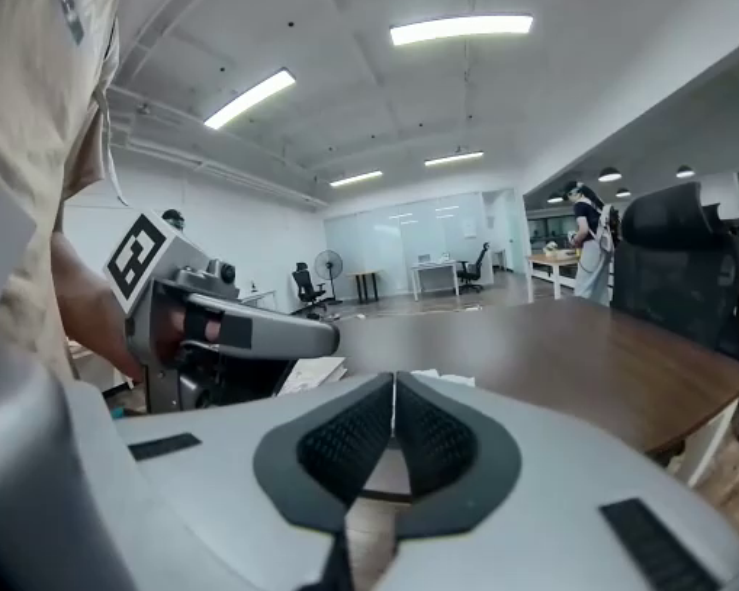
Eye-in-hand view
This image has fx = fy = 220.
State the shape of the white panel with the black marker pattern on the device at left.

Roughly square

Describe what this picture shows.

A wide-angle view over a gripper's closed black fingers shows a brown table, a second gripper device at left, and a bright office with chairs, desks and a person wearing a backpack in the background.

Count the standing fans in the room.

One

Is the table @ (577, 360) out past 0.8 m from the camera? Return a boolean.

False

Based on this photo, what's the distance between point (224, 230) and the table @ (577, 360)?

Around 4.34 m.

